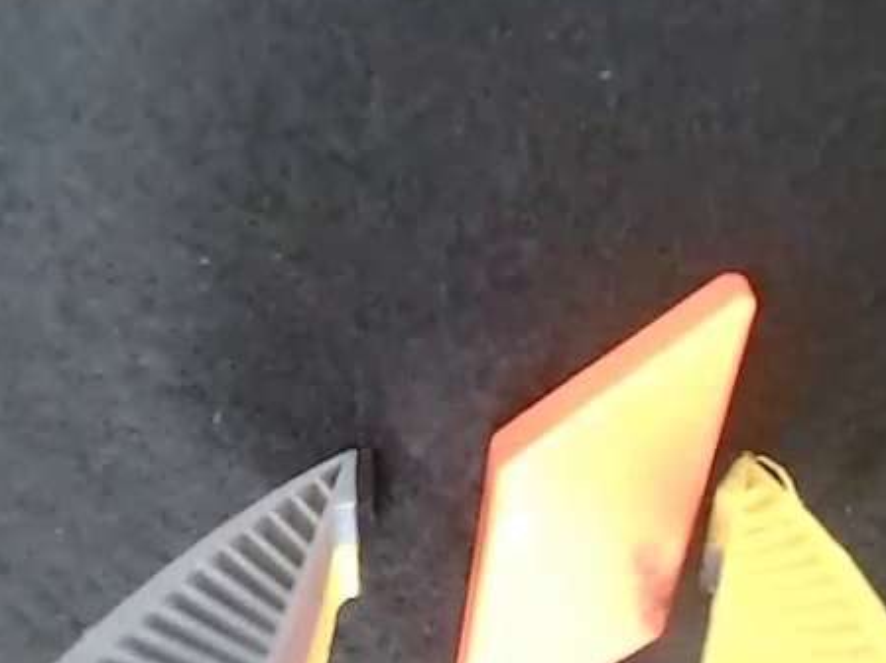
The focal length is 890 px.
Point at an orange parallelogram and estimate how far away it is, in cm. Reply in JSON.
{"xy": [597, 477], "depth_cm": 11.1}
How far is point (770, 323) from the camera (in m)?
0.108
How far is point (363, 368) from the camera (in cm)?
11.1
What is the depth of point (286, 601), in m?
0.096
